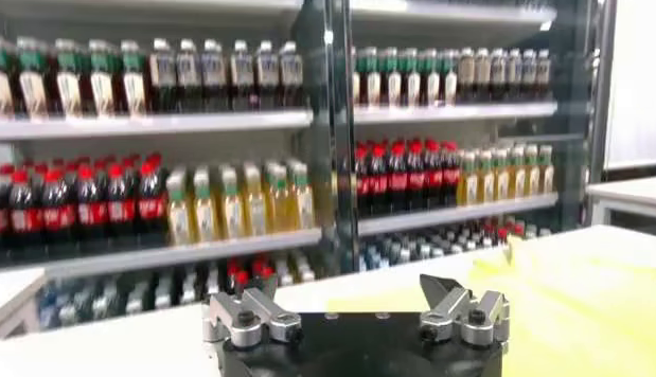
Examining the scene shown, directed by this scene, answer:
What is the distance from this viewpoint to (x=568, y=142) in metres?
1.321

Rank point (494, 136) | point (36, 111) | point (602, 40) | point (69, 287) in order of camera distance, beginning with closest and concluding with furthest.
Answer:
point (36, 111) → point (69, 287) → point (602, 40) → point (494, 136)

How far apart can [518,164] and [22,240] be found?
156.5cm

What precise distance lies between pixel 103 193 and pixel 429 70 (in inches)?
41.49

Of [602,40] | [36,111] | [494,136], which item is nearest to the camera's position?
[36,111]

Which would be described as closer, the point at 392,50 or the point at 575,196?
the point at 392,50

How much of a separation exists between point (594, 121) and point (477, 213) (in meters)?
0.543

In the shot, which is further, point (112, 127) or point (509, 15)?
point (509, 15)

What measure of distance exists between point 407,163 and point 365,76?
0.318 metres

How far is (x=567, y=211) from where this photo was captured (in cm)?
135.2

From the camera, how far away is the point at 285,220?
1.071 metres

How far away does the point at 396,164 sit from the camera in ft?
3.827

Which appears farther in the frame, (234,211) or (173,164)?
(173,164)

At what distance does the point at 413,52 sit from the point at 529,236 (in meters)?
0.844

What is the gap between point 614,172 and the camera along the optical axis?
7.518ft

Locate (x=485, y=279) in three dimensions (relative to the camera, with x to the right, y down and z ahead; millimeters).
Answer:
(250, 144, 549)

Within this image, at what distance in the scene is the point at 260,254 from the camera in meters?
1.177

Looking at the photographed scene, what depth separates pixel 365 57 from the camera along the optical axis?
1.112m

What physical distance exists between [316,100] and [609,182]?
2.292 meters

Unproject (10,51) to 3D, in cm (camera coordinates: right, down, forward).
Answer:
(-75.3, -32.4, 83.1)

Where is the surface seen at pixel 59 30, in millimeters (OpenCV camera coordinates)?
(-842, -496, 1099)

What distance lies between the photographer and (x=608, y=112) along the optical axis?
218.6cm

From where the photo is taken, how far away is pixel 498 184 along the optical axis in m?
1.295
